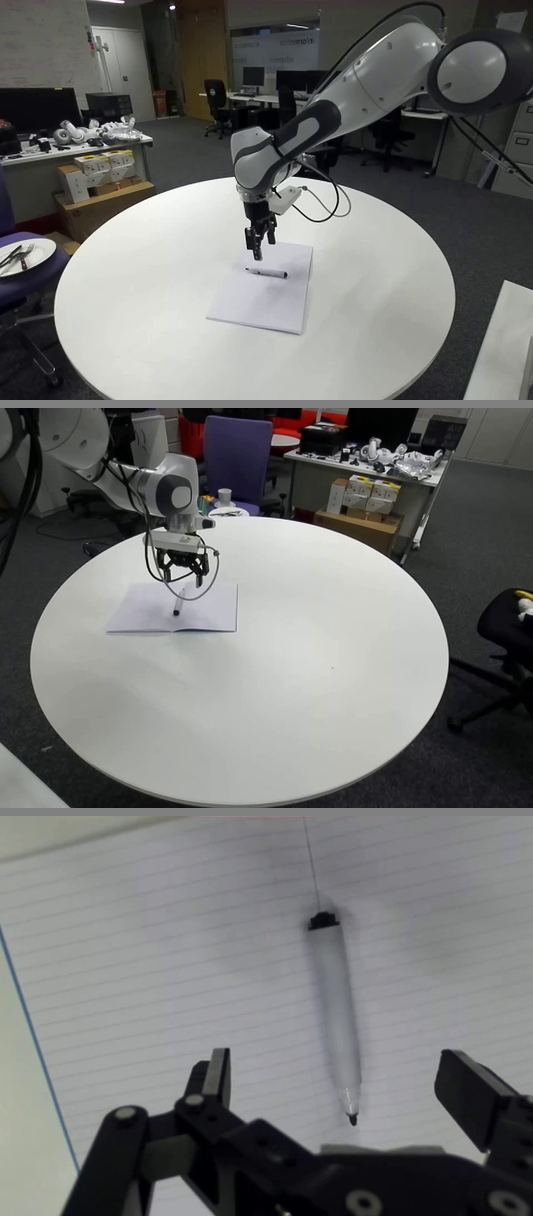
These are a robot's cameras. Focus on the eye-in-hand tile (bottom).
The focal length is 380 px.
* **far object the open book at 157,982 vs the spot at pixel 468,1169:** The open book at 157,982.
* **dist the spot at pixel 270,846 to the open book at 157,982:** 9.6 cm.
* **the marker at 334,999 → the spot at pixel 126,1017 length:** 11.9 cm.
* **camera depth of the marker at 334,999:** 21.8 cm.
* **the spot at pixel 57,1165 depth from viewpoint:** 23.2 cm.
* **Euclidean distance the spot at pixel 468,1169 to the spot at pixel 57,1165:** 23.6 cm.
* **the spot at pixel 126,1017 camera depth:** 21.6 cm.
